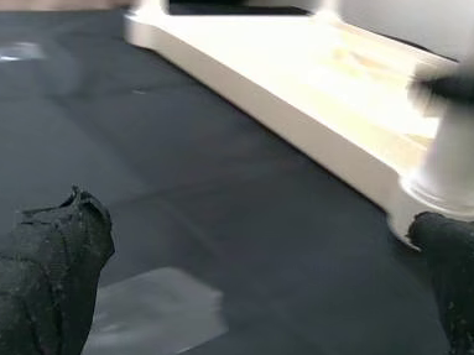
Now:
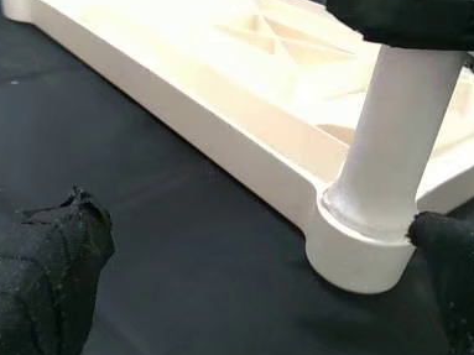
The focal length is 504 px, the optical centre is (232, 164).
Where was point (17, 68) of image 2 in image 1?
[143, 82]
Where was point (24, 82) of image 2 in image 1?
[149, 92]
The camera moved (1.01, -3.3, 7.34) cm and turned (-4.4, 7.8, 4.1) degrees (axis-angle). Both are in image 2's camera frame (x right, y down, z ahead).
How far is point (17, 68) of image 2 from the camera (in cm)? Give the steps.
In image 1: (143, 82)
Lens distortion: small
With the camera's turn undone = (143, 82) rotated by (4.4, -7.8, -4.1) degrees = (61, 47)
Shift in x = 61 - 17 = 44 px
Pixels from centre = 61 - 232 = -171 px
Depth = (focal length × move right - pixels from centre × move ahead) / shift = (504 × 1.01 - (-171) × 7.34) / 44 = (509.04 - (-1255.14)) / 44 = 1764.18 / 44 = 40.1 cm
